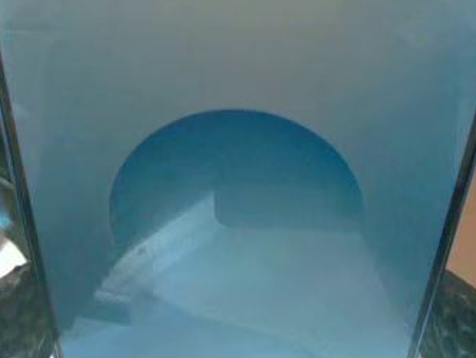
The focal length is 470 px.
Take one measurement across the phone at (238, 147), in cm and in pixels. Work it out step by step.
Physical span ~ 7.4 cm
Edge pixels: (5, 140), (475, 156)
Span in the image = sqrt((475 - 5)**2 + (156 - 140)**2) = 470 px
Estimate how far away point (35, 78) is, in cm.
6.9
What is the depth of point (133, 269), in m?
0.08
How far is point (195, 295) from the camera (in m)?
0.09
